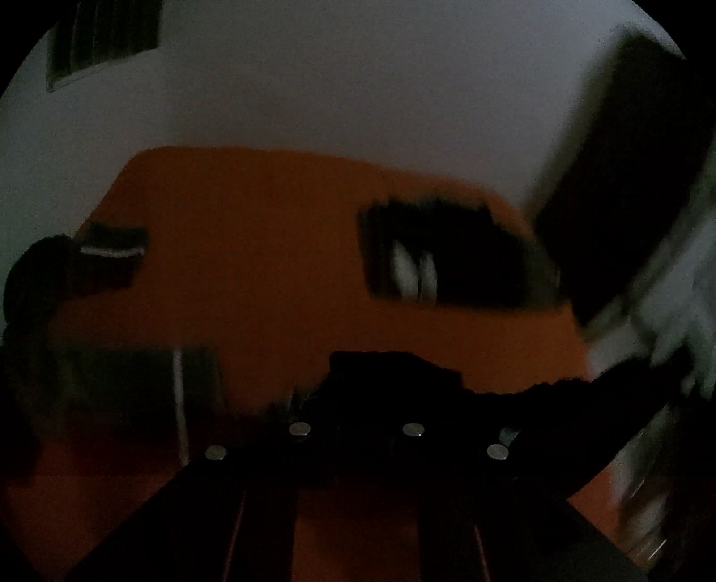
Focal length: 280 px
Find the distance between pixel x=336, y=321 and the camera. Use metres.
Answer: 0.510 m
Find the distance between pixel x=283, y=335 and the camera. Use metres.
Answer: 0.457 m
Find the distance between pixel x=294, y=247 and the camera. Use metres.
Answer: 0.598 m
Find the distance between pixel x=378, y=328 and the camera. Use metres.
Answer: 0.528 m
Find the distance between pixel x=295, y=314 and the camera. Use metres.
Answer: 0.493 m
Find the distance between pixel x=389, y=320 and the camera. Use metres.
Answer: 0.549 m
